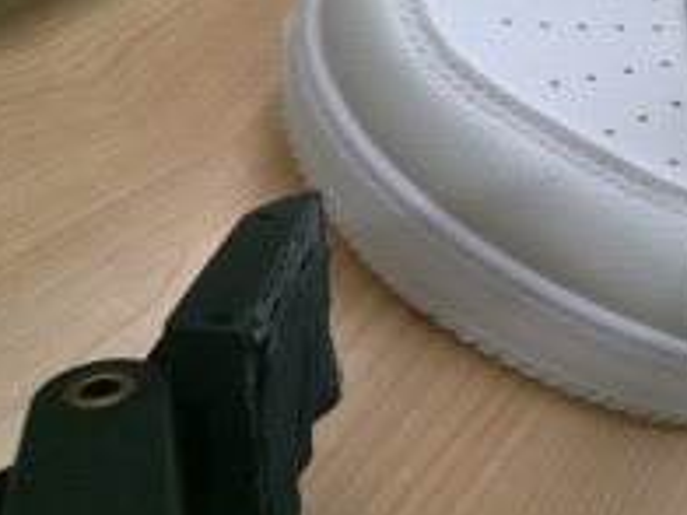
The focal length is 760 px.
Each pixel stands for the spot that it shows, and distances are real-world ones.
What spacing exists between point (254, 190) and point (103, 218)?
3.2 centimetres

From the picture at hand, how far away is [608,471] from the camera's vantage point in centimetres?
16.2

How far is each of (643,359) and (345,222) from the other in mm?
66

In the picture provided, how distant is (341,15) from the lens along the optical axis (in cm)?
14.3

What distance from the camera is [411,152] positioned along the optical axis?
139 millimetres

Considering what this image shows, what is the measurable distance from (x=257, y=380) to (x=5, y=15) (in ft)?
0.475

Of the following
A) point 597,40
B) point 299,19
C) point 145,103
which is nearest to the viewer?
point 597,40

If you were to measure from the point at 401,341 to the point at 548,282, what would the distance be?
0.038 m

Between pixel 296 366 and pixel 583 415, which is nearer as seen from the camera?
pixel 296 366

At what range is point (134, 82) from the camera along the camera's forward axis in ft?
0.599

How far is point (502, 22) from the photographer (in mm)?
136

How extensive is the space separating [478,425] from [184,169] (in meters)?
0.086

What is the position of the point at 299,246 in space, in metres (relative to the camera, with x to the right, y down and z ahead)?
(-0.005, -0.001, 0.092)

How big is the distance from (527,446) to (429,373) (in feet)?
0.087

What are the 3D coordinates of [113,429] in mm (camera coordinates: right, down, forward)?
(-19, 14, 67)

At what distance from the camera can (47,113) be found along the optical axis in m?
0.175

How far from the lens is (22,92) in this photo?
0.176 meters

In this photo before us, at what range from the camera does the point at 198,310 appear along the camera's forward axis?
0.252 feet

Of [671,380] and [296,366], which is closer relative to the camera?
[296,366]

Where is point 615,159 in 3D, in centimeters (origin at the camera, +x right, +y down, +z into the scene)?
(4.8, -1.7, 12.9)

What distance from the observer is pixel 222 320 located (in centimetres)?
7.6

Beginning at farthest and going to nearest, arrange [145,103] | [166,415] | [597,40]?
[145,103]
[597,40]
[166,415]

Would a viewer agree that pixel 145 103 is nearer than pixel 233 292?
No
